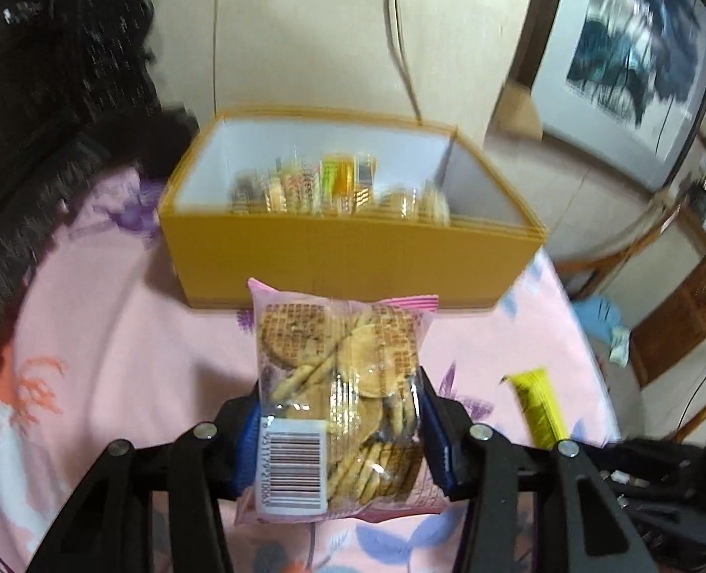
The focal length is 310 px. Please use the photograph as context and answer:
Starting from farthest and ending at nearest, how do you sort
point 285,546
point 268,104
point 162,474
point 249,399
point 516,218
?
point 268,104, point 516,218, point 285,546, point 249,399, point 162,474

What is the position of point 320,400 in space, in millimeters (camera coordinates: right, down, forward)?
(-10, 35, 91)

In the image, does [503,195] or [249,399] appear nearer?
[249,399]

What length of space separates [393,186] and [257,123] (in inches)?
8.58

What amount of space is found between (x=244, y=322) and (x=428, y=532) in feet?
0.782

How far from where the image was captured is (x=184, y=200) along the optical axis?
0.220 meters

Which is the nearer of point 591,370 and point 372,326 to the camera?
point 372,326

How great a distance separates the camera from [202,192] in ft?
0.882

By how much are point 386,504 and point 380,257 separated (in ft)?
0.591

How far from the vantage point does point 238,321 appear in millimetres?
267

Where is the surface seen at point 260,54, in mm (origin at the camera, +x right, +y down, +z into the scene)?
(-133, -346, 348)

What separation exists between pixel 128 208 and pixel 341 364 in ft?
1.373

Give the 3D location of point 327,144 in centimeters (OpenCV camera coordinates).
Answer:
(-3.2, -18.9, 38.0)

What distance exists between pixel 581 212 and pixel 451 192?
520 millimetres

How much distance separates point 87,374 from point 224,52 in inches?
17.95

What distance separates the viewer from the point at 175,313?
0.845 feet

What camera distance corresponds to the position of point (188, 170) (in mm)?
224

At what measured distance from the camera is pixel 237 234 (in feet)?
0.656

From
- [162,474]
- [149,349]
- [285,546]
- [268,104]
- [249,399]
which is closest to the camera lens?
[162,474]

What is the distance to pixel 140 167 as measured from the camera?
1.265 ft

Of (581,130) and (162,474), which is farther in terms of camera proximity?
(581,130)

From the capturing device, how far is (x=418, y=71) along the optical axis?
15.53 inches

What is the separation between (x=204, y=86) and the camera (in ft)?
1.210
